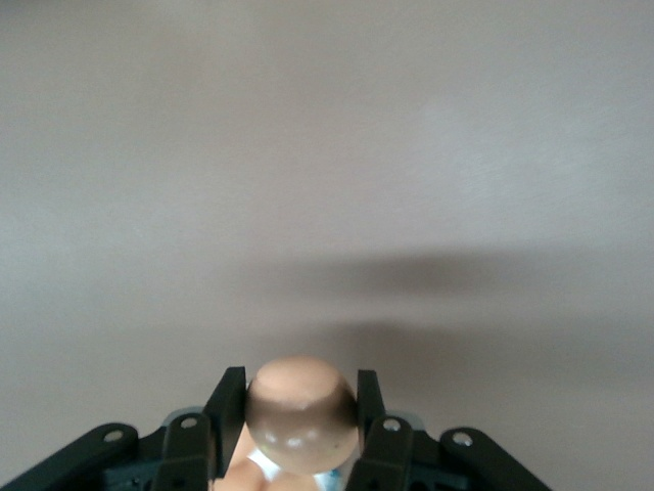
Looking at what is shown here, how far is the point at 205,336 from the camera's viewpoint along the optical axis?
356 mm

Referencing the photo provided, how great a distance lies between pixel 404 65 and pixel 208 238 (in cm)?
21.2

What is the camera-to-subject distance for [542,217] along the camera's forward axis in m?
0.262

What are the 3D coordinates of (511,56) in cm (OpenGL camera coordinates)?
(12.2, 12.7, -26.2)

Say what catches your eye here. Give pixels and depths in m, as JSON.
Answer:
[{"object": "egg", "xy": [301, 412], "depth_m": 0.142}]

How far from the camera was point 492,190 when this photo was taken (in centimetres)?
27.1

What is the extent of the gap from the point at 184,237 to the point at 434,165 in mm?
225

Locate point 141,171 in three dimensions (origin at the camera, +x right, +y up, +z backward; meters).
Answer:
(-0.177, 0.071, -0.369)

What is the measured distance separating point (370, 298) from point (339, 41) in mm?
197

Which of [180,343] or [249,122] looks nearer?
[249,122]

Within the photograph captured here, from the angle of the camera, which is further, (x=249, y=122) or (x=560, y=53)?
(x=249, y=122)

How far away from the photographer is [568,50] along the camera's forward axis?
25.1cm

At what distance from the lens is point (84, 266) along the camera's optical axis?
40.0 cm

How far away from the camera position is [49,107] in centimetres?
40.5

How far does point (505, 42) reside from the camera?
26.3cm

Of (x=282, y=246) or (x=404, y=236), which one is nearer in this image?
(x=404, y=236)

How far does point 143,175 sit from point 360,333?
0.811 ft

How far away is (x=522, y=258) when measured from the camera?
0.267 meters
